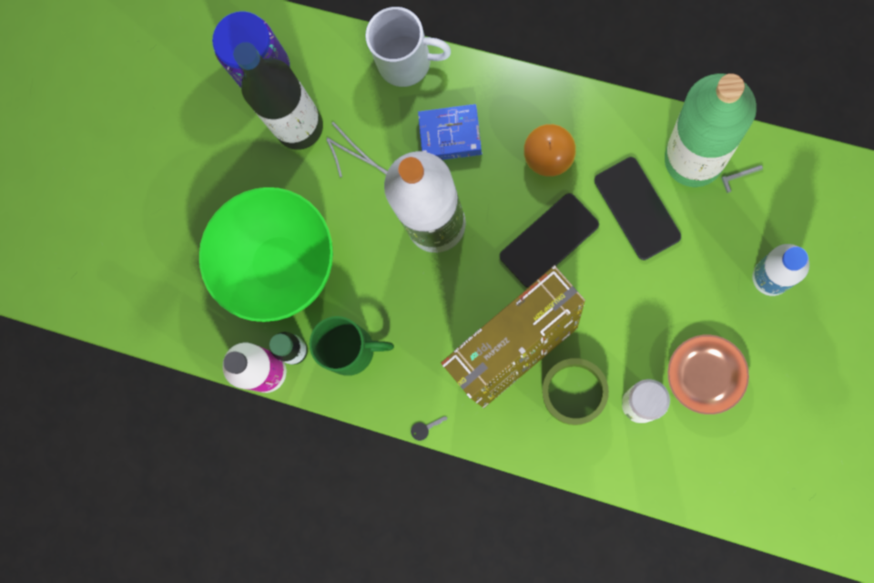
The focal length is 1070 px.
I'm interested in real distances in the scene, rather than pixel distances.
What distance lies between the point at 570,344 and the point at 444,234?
248mm

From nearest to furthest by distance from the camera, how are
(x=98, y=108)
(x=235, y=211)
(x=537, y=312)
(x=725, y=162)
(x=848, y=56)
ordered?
(x=537, y=312), (x=725, y=162), (x=235, y=211), (x=98, y=108), (x=848, y=56)

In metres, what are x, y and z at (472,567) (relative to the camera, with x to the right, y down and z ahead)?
(0.077, 0.591, 2.279)

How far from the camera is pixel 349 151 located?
5.306 ft

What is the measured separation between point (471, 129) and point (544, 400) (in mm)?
413

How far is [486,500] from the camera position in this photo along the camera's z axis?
229.8cm

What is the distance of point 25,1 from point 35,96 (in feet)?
0.53

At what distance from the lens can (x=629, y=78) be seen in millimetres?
2406

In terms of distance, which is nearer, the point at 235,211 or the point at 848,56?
the point at 235,211

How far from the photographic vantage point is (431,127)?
158.3 cm

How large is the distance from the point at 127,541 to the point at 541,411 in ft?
4.06

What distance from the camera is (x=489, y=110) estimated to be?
1609 millimetres

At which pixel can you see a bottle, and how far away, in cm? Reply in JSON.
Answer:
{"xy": [709, 128], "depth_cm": 132.1}

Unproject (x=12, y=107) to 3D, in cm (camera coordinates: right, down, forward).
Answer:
(-67.2, -29.2, 168.7)

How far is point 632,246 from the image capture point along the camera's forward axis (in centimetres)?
155.0

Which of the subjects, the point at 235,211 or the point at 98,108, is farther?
the point at 98,108

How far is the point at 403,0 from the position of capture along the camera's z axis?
2.49 meters

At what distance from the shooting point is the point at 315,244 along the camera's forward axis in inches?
62.50
